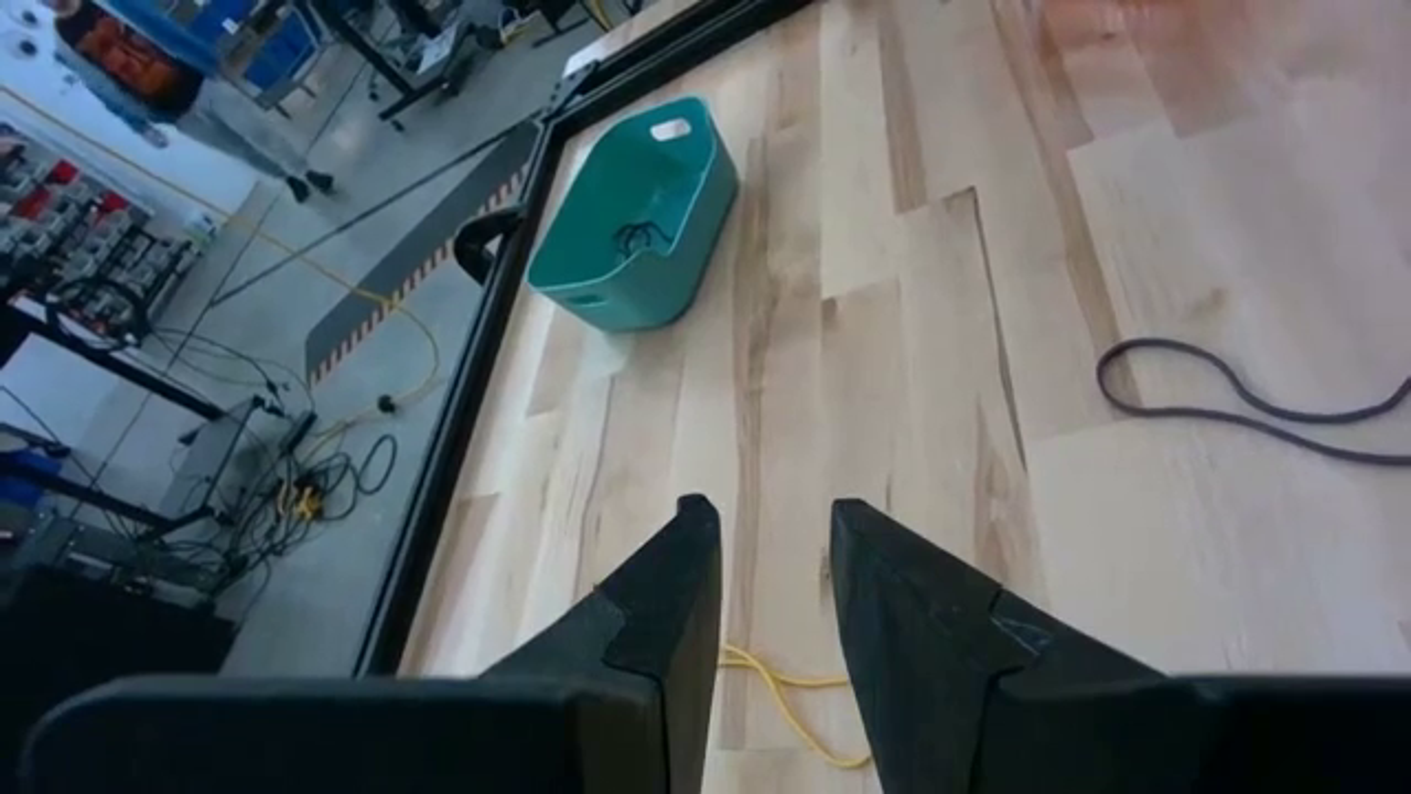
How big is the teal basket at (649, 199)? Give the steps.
Actual size ≈ 16.1 cm
Opposite edges: (590, 323), (703, 103)
Size in the image = √((703 - 590)² + (323 - 103)²) = 247 px
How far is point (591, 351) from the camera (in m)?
0.480
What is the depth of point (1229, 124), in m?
0.305
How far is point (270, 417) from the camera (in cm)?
308.8
